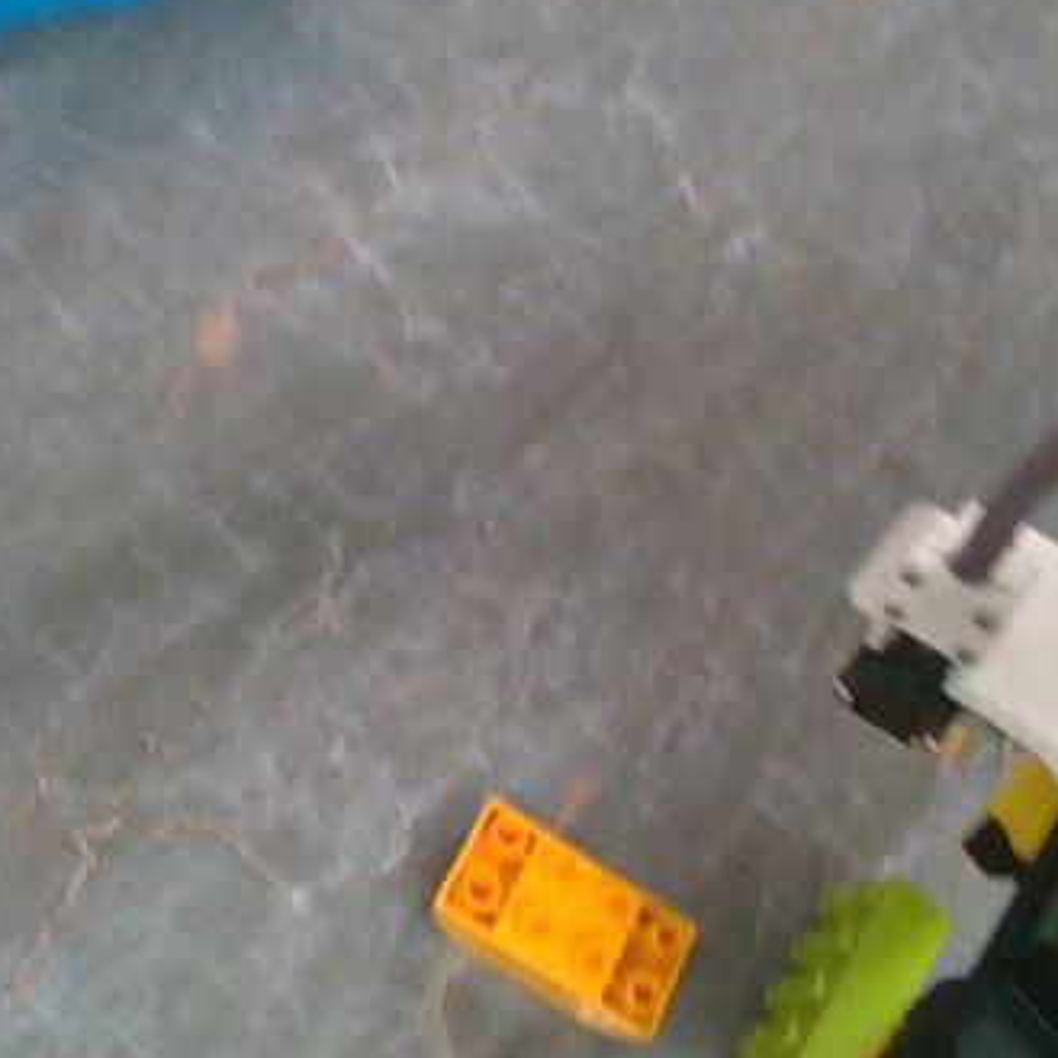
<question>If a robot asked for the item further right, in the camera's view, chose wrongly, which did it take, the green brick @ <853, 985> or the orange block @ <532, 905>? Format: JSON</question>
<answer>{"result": "the orange block"}</answer>
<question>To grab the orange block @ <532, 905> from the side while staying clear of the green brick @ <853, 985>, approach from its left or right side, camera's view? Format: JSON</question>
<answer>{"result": "left"}</answer>
